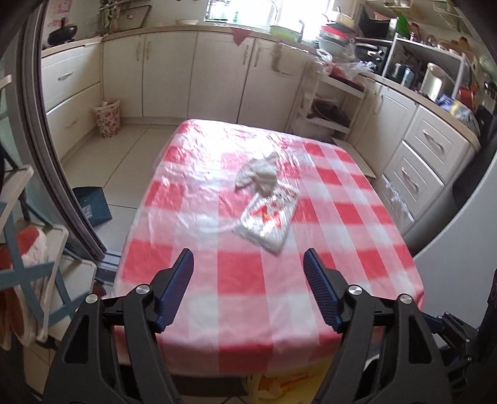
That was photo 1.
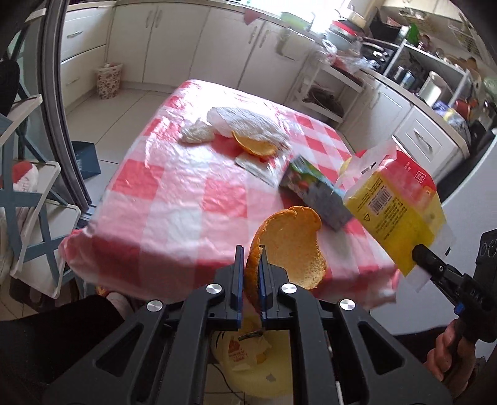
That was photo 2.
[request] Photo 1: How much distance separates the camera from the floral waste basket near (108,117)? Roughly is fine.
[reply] Roughly 97 cm.
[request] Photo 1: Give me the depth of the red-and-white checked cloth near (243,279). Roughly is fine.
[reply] 21 cm or so.
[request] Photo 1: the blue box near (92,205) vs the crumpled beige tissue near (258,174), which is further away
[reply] The blue box sits farther back.
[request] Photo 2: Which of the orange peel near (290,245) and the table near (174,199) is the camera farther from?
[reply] The table is farther.
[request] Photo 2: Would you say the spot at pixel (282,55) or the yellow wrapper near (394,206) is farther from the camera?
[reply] The spot at pixel (282,55).
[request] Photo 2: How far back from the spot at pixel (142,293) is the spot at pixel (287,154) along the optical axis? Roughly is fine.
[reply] By about 19 cm.
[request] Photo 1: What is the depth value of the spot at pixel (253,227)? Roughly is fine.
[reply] Approximately 26 cm.
